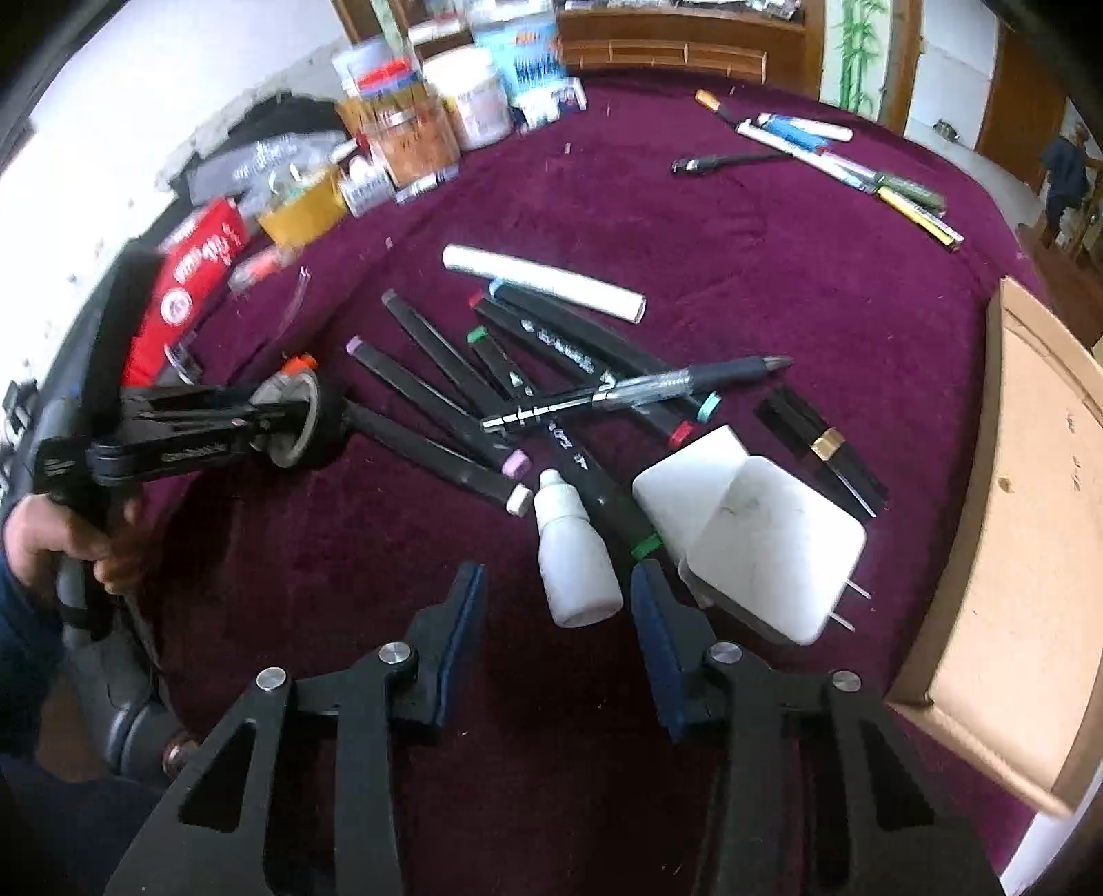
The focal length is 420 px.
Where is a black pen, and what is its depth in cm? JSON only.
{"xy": [642, 390], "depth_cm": 17.3}
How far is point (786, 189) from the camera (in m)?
0.25
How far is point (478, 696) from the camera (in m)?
0.16
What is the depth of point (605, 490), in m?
0.17
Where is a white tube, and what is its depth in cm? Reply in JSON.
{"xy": [545, 280], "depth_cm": 22.8}
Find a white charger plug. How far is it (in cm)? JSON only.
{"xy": [773, 545], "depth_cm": 11.3}
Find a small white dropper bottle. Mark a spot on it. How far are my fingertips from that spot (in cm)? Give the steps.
Where the fingertips would meet: at (557, 583), depth ~ 12.9 cm
Small white dropper bottle: at (576, 559), depth ~ 14.7 cm
Forward = object depth - fingertip depth = 14.7 - 12.9 = 1.8 cm
Right of the fingertips ~ 0.7 cm
Down from the fingertips ~ -0.4 cm
Total distance = sqrt(forward**2 + right**2 + down**2) = sqrt(1.8**2 + 0.7**2 + (-0.4)**2) = 2.0 cm
